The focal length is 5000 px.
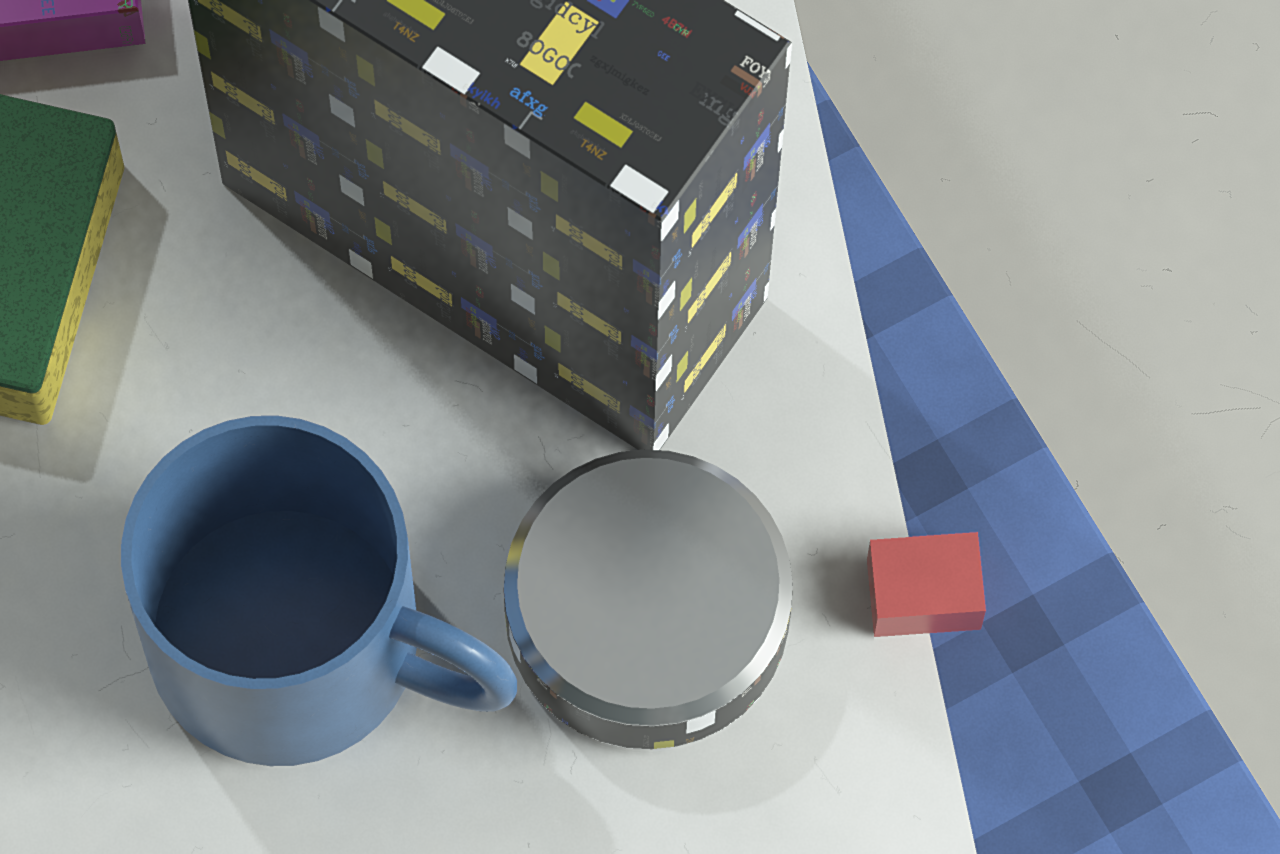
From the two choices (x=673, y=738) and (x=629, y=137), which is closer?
(x=629, y=137)

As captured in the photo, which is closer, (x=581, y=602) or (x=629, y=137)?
(x=629, y=137)

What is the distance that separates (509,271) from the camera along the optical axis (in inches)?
56.77

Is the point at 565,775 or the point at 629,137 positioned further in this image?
the point at 565,775

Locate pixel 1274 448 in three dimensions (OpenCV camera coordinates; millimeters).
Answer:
(303, 10, 2387)

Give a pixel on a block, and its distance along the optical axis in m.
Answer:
(926,584), 1.482 m

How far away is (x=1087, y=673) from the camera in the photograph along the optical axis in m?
1.49

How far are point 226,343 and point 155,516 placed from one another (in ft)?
0.32

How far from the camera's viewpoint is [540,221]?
1.39 meters

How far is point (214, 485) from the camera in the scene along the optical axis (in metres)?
1.47

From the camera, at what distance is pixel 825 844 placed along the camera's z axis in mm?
1476

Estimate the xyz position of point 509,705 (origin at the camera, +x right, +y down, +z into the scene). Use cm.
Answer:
(-3.9, 8.3, 148.9)

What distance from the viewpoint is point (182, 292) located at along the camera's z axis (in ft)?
5.02

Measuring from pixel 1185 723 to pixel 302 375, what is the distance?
287 millimetres

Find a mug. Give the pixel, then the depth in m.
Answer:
(286,595), 1.496 m

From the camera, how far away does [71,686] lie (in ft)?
4.89

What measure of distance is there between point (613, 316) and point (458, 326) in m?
0.11

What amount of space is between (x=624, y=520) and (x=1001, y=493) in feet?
0.40

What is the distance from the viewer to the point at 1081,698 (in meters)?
1.49
